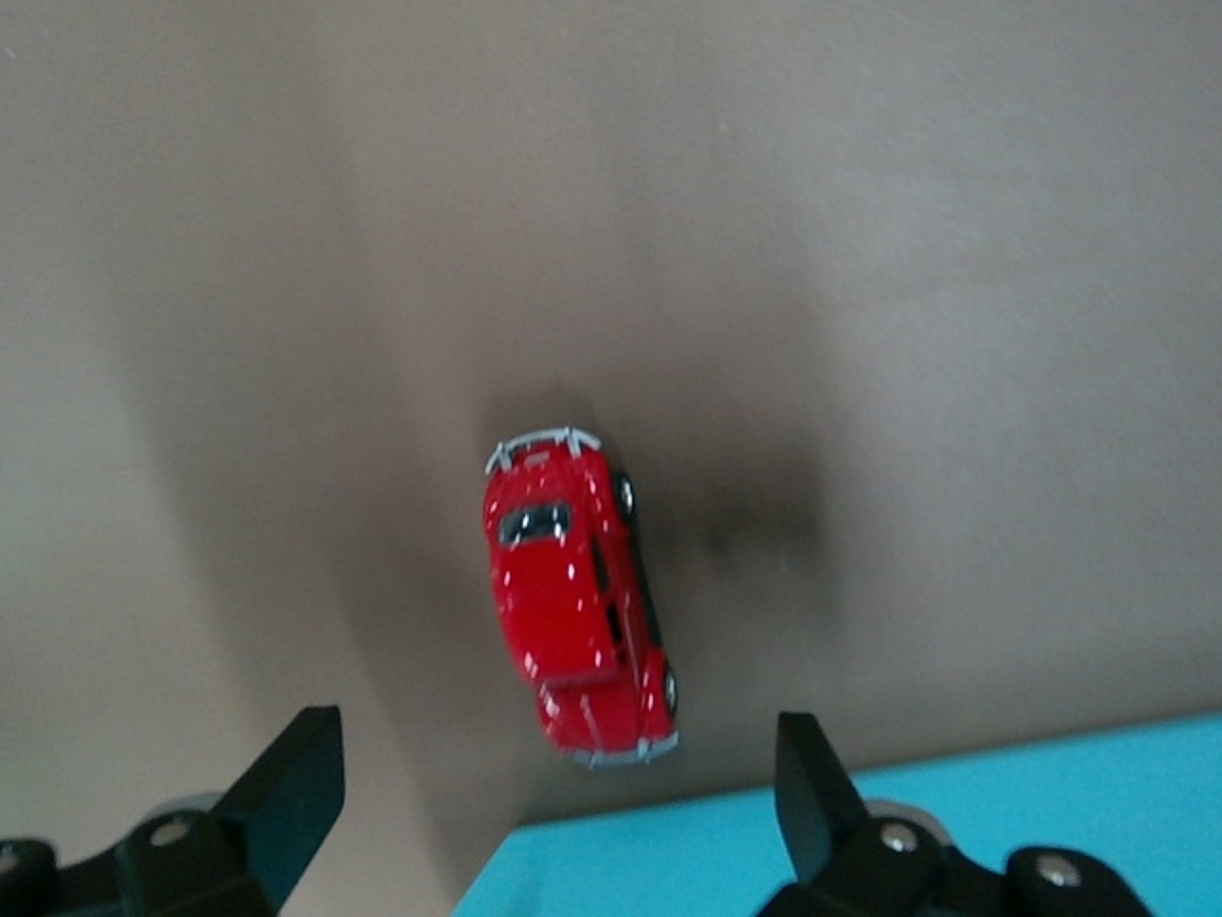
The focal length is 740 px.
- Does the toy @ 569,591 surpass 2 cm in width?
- Yes
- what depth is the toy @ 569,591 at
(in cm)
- About 21.6 cm
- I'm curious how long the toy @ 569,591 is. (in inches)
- About 4.3 in
